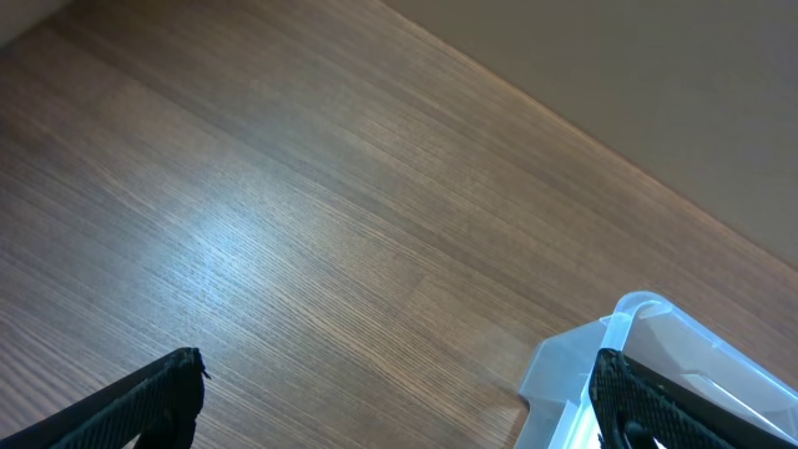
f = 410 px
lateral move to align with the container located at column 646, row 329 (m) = 0.189 right
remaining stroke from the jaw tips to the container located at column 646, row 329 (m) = 0.171
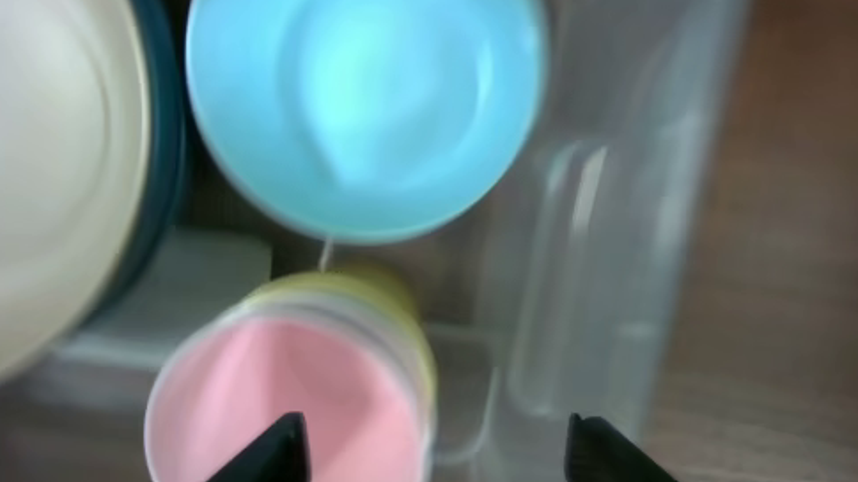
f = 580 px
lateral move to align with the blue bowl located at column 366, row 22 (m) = 0.037 left
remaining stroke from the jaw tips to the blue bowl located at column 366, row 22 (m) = 0.176
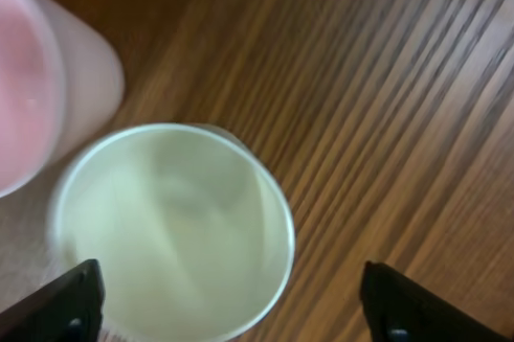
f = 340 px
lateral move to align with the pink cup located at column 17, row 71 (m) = 0.067 left
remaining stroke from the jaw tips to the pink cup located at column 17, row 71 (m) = 0.030
